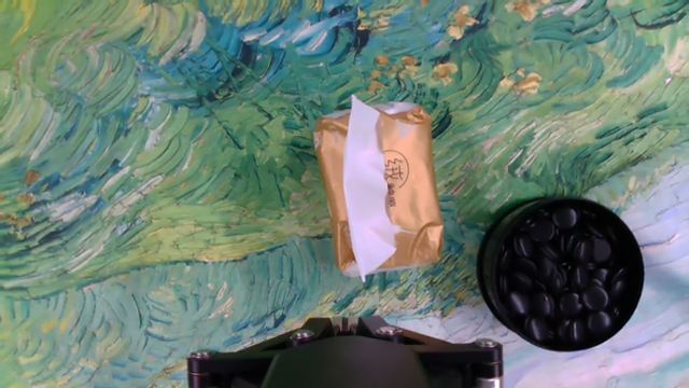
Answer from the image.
what depth is the surface at x=87, y=28 at
Measure in metres. Tell me briefly.
=> Close to 0.434 metres.
Find the black round container and give the pixel. Don't guess: give "can't see it" if it isn't shown.
=> x=560, y=274
Please report the distance between the lens and the surface at x=601, y=330. Measure in metres. Tell me briefly.
=> Looks like 0.409 metres.
Give an estimate of the distance between the tan-yellow tissue pack seen at x=415, y=194 and the surface at x=618, y=233. Measure in metres. Tell me briefly. Don't guess: give "can't see it" if it isn't shown.
=> approx 0.177 metres
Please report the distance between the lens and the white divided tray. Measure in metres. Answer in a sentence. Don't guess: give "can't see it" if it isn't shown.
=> can't see it
So how far away from us is the white napkin in this picture (metres)? Tell me briefly. Don't guess: give "can't see it" if it isn't shown.
=> 0.358 metres, roughly.
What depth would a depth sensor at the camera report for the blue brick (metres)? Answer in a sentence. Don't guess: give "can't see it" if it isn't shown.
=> can't see it
